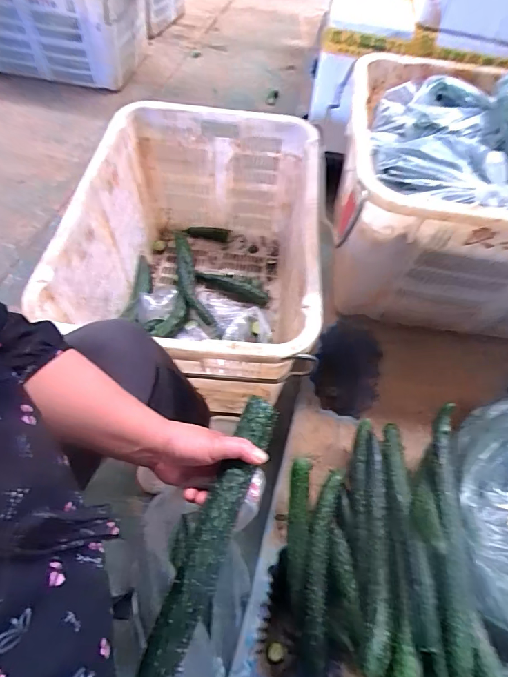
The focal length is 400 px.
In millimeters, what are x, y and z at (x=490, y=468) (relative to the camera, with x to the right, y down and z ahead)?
(353, 194, 599)

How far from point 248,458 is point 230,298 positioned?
0.695m

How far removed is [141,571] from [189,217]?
2.983 feet

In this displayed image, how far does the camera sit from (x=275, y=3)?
2029mm

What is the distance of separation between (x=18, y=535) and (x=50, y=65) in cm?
175.9

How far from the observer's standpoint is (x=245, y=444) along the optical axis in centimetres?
41.8

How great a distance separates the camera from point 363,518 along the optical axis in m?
0.624

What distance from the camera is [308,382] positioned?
81.7cm

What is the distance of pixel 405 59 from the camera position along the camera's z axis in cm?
85.4

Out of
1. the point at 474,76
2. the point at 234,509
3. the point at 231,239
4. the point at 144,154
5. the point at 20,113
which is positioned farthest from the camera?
the point at 20,113

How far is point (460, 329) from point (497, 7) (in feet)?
2.515

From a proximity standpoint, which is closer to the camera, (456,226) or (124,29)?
(456,226)

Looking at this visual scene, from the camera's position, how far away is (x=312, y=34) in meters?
1.816

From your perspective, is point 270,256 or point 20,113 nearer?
point 270,256

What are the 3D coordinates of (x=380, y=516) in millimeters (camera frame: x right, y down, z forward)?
(191, 269, 604)

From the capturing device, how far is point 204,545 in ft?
1.260

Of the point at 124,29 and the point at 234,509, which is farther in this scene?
the point at 124,29

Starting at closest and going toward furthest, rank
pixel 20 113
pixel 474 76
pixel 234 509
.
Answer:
pixel 234 509
pixel 474 76
pixel 20 113

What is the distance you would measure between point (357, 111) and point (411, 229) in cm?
24.6

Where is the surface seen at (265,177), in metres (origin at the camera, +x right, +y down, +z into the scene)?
(0.031, -0.433, 1.077)

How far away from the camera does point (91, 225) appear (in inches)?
31.23

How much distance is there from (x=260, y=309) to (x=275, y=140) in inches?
16.31

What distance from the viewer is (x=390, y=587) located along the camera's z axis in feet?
1.785
